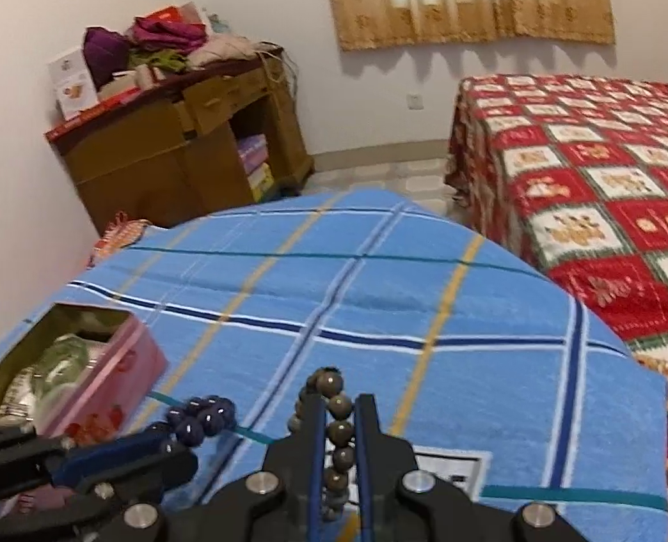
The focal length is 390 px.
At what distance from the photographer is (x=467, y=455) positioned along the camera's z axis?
0.14 meters

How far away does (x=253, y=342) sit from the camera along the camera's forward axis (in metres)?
0.25

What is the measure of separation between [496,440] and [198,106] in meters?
1.24

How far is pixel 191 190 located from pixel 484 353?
119.9 centimetres

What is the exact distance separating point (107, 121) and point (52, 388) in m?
1.16

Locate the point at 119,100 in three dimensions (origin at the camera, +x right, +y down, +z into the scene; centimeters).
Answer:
(-68.0, -56.4, 104.3)

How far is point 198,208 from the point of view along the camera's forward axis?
1.25 m

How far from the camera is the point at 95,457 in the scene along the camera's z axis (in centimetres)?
12.3

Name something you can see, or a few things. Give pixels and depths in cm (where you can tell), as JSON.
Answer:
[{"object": "brown-grey bead bracelet", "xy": [331, 447]}, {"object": "wooden cabinet", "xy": [198, 153], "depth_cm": 119.5}]

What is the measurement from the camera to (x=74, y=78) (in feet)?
3.41

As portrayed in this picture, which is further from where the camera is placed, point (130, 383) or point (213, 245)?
point (213, 245)

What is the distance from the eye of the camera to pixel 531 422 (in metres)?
0.14

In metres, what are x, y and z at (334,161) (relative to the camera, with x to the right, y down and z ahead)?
(0.006, -0.654, 2.278)

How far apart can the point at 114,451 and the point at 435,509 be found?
0.13 m

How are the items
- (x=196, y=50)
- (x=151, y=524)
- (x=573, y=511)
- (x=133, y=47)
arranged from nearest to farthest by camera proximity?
(x=151, y=524) < (x=573, y=511) < (x=133, y=47) < (x=196, y=50)

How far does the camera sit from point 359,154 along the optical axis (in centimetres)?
222.3

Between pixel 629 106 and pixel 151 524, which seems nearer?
pixel 151 524

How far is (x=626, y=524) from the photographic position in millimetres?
86
